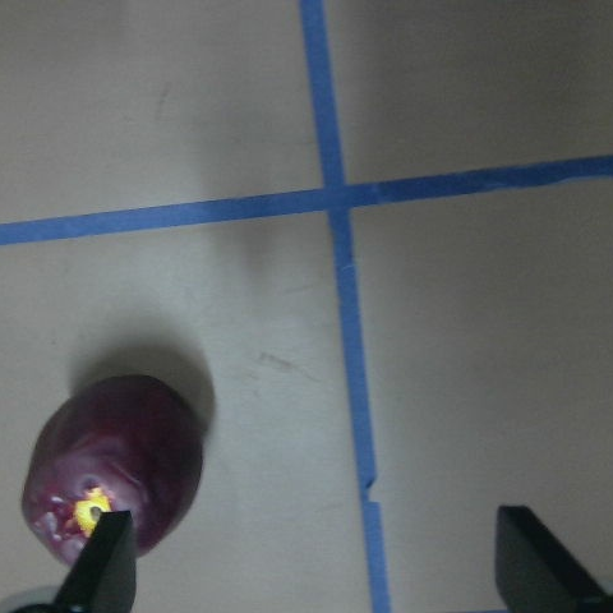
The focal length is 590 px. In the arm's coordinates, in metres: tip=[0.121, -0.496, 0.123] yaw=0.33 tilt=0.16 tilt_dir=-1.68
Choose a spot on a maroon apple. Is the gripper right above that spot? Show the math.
Maroon apple: pixel (115, 466)
Going straight down, the gripper lands at: (310, 362)
Offset right in the image: about -0.078 m
Offset up in the image: about -0.024 m
Image right, in the arm's axes = (cos(yaw), sin(yaw)) = (cos(0.33), sin(0.33)) = (0.946, 0.324)
Image up, in the arm's axes = (-sin(yaw), cos(yaw)) = (-0.324, 0.946)
Move = offset right * image right + offset up * image up = -0.078 * (0.946, 0.324) + (-0.024) * (-0.324, 0.946) = (-0.066, -0.048) m
Goal = tip + move = (0.121, -0.496) + (-0.066, -0.048) = (0.055, -0.544) m
Distance to move = sqrt((-0.066)^2 + (-0.048)^2) = 0.082 m
Lined up (within 0.02 m)? 0.082 >= 0.02, so no
